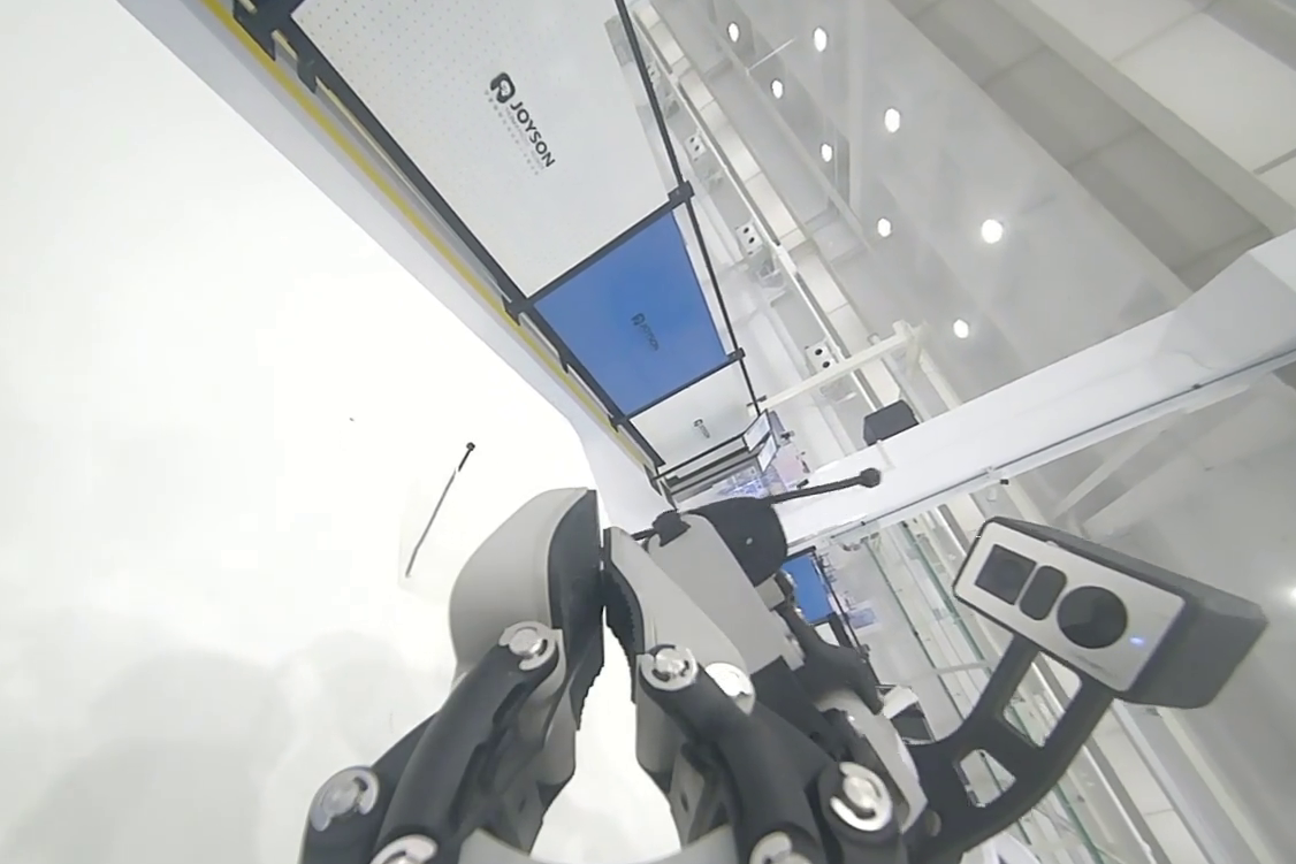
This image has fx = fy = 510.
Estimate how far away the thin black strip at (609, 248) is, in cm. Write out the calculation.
Actual span ≈ 67.2 cm
Endpoints: (544, 297), (690, 188)
Span in pixels = √((690 - 544)² + (297 - 188)²) = 182 px
Depth = focal length · actual span / span in pixels = 510 · 67.2 / 182 = 188.3 cm
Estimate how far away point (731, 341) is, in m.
2.50
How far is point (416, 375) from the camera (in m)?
0.39
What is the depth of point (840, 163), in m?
4.51
